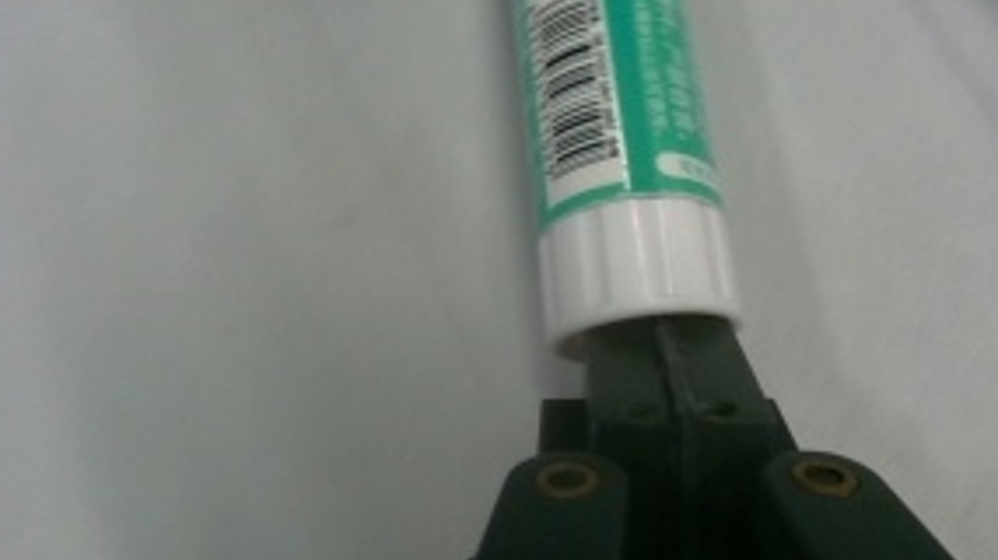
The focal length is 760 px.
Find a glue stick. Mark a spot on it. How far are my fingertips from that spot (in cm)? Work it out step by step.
Where the fingertips would meet: pixel (640, 358), depth ≈ 11.2 cm
Glue stick: pixel (635, 253), depth ≈ 9.0 cm
Forward = object depth - fingertip depth = 9.0 - 11.2 = -2.2 cm
Right of the fingertips ≈ -0.2 cm
Down from the fingertips ≈ -1.4 cm
Straight-line distance = √(forward² + right² + down²) = √((-2.2)² + (-0.2)² + (-1.4)²) = 2.6 cm
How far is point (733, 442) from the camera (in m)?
0.075
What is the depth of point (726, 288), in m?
0.089
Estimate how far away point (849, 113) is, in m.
0.123
